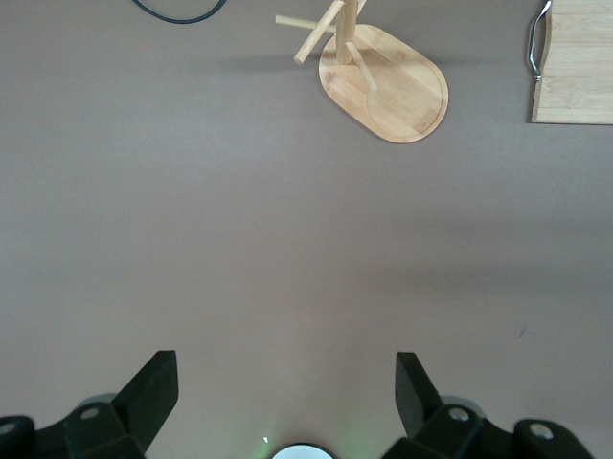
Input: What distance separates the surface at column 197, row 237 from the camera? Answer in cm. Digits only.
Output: 66.1
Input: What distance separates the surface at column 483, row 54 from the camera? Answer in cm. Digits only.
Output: 58.0
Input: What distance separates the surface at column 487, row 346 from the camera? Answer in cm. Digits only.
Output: 66.1
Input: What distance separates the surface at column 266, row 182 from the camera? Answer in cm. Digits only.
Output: 63.6
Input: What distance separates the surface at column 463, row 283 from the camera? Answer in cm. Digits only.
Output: 64.5
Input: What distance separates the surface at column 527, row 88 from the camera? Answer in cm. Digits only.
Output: 58.5
